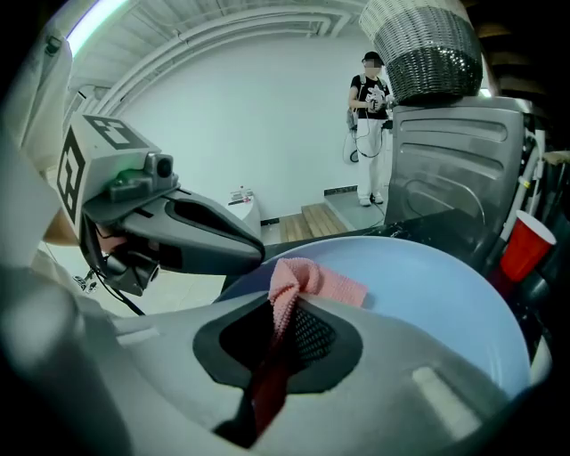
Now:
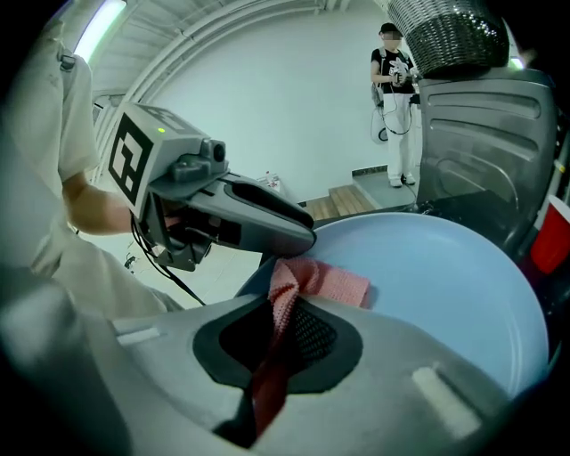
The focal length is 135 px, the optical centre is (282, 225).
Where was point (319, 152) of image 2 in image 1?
[293, 171]
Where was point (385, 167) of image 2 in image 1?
[355, 187]
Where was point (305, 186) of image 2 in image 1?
[278, 202]
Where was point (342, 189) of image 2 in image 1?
[314, 207]
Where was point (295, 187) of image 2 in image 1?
[269, 203]
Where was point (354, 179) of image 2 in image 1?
[326, 198]
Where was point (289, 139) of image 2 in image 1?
[265, 155]
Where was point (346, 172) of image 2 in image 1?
[318, 191]
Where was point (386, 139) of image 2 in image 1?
[356, 160]
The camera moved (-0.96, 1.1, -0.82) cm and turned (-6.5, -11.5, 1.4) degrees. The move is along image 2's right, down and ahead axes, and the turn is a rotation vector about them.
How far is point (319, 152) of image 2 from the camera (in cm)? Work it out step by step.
In image 1: (293, 171)
Lens distortion: too large to triangulate
Estimated depth ≈ 152.6 cm
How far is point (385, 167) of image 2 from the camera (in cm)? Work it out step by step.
In image 1: (355, 187)
Lens distortion: too large to triangulate
Estimated depth ≈ 146.3 cm
